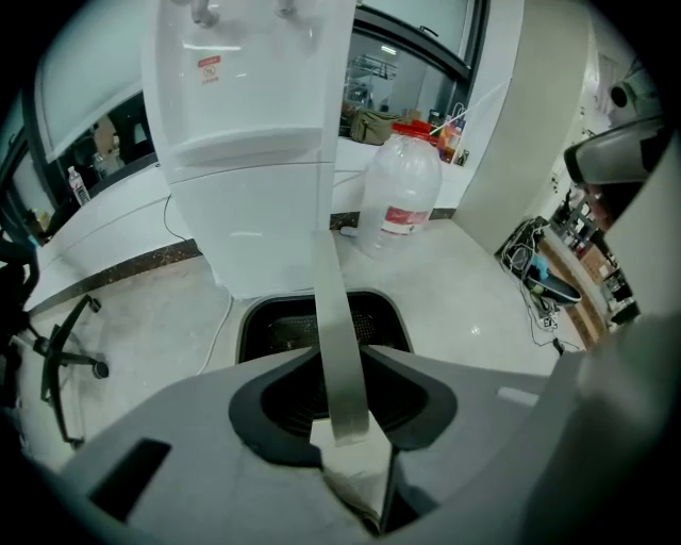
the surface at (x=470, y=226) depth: 36.7 in
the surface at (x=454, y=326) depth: 20.1 in
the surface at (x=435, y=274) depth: 26.3 in
